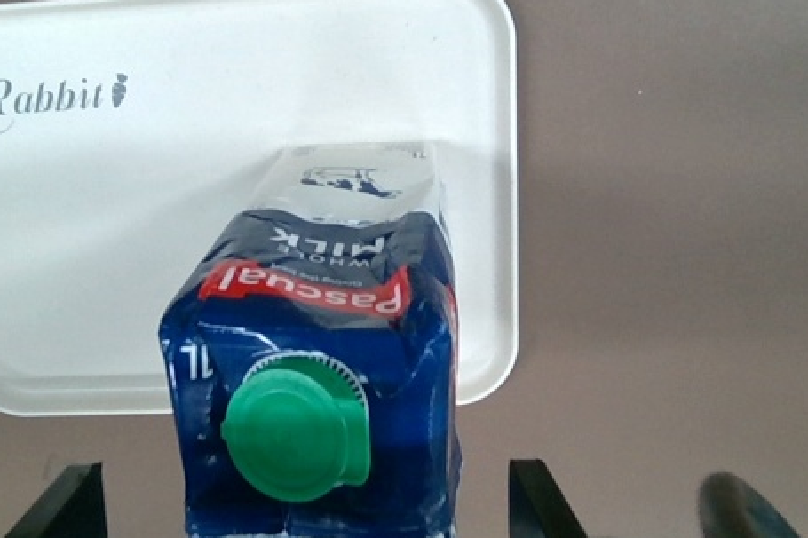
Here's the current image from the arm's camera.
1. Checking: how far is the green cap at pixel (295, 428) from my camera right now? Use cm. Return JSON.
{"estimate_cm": 15.1}
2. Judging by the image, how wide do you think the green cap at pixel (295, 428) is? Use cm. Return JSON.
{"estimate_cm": 3.3}
